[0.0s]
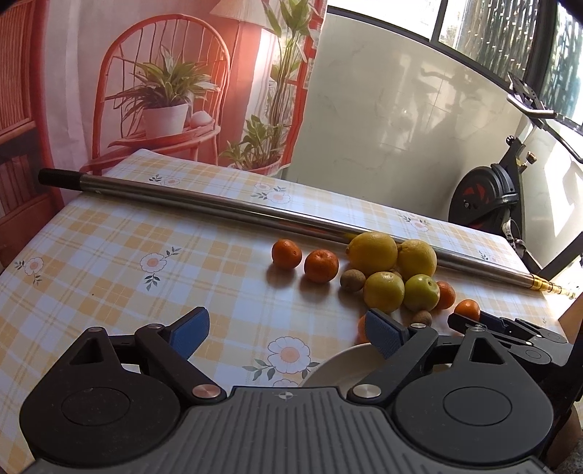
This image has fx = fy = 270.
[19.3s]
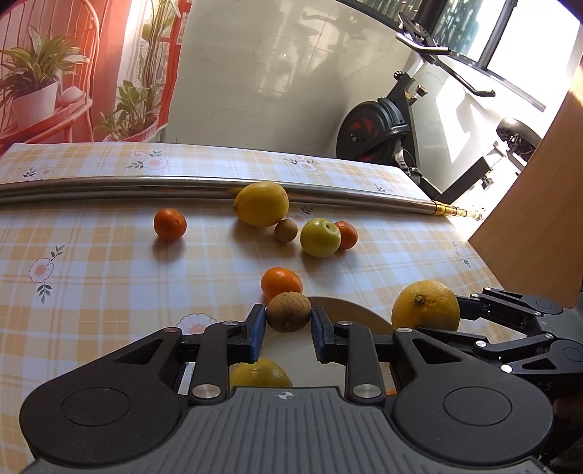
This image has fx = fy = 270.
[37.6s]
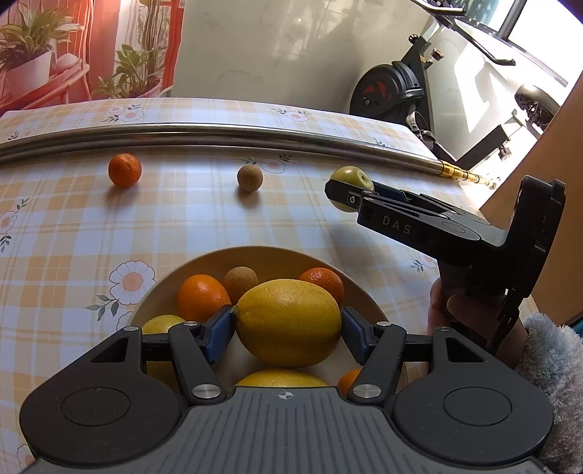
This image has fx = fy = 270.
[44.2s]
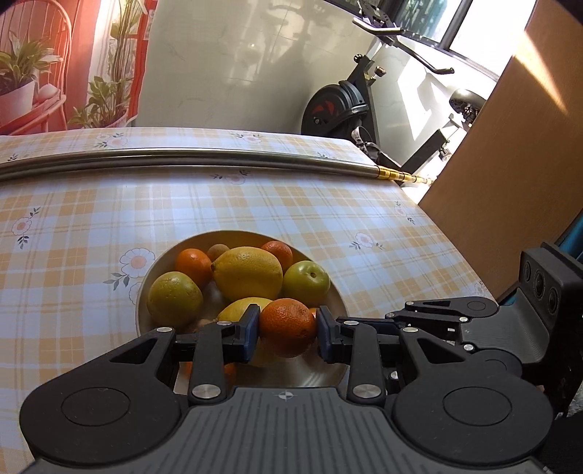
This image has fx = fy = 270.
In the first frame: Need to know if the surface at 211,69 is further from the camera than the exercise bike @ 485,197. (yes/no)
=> No.
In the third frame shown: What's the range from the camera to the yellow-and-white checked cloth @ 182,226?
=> 23.2 cm.
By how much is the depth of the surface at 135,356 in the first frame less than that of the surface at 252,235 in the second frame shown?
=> 23.2 cm.
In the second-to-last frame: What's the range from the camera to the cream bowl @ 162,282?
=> 16.7 cm.
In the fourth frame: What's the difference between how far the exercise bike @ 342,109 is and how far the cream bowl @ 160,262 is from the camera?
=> 98.3 cm.
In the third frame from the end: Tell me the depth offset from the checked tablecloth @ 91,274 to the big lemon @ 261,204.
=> 8.8 cm.
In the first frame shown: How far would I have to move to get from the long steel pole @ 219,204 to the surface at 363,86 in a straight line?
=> 117.3 cm.
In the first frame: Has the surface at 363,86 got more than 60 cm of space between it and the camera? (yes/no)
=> Yes.
